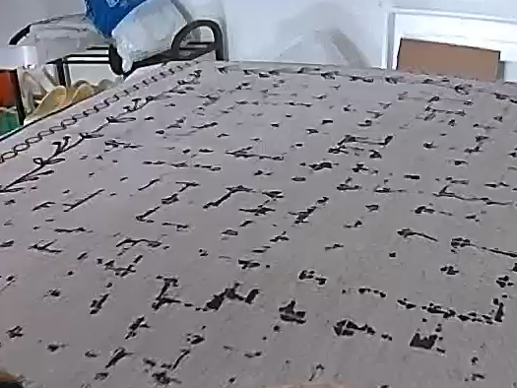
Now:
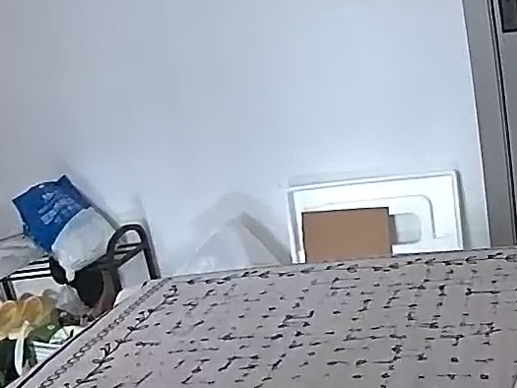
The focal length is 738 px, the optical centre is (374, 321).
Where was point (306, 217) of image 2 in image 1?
[405, 43]
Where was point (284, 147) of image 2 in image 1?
out of view
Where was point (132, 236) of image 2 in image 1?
[205, 33]
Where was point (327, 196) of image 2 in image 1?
[431, 26]
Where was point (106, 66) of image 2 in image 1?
out of view
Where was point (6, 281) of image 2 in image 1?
[60, 64]
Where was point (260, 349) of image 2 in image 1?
[288, 182]
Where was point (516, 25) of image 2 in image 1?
out of view
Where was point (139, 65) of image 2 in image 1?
out of view
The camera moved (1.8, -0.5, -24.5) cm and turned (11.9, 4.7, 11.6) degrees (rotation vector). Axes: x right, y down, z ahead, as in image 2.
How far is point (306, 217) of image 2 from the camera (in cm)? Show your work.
In image 1: (405, 43)
Lens distortion: too large to triangulate
Depth ≈ 199.3 cm
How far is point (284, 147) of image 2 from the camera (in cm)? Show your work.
In image 1: out of view, so can't triangulate
Depth ≈ 196.9 cm
